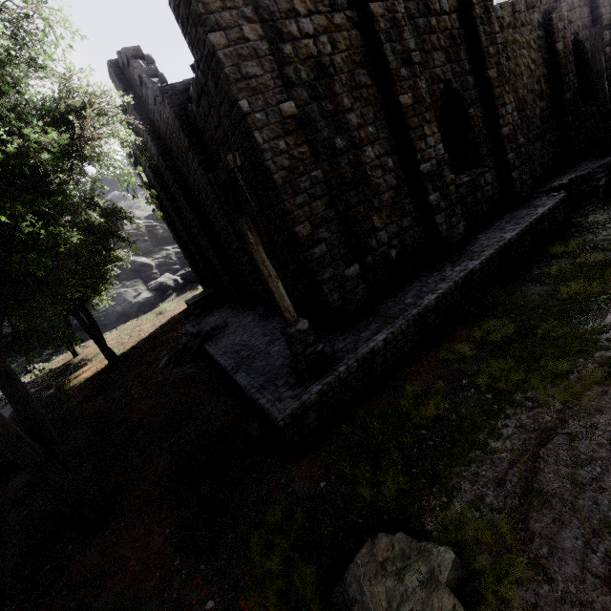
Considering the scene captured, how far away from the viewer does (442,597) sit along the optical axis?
3002 millimetres

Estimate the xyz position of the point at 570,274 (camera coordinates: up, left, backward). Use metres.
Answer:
(0.80, -6.87, -7.93)

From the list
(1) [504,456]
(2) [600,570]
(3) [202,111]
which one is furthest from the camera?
(3) [202,111]

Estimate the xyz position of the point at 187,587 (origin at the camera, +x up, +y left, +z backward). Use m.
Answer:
(-4.17, 1.74, -4.52)

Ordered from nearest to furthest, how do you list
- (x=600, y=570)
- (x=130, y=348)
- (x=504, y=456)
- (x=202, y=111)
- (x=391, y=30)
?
(x=600, y=570) < (x=504, y=456) < (x=391, y=30) < (x=202, y=111) < (x=130, y=348)

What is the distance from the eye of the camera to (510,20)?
460 inches

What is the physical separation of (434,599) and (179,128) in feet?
44.3

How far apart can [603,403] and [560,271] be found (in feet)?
17.2

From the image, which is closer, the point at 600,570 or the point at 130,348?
the point at 600,570

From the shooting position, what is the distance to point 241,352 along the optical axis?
10648 millimetres

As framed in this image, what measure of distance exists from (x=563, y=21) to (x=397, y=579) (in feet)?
66.6

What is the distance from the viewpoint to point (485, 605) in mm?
2965

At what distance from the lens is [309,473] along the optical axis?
216 inches

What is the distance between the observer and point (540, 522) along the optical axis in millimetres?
3430

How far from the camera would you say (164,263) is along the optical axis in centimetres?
3469

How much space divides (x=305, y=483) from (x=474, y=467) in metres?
2.72

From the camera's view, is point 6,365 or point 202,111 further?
point 202,111

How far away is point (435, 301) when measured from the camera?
780 centimetres

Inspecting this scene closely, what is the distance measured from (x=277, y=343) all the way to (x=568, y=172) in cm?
1462

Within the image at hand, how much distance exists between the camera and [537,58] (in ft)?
41.5

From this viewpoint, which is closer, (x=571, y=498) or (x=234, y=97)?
(x=571, y=498)

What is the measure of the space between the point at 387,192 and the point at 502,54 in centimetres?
749

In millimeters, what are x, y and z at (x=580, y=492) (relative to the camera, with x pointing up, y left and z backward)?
(-2135, -3150, -3494)
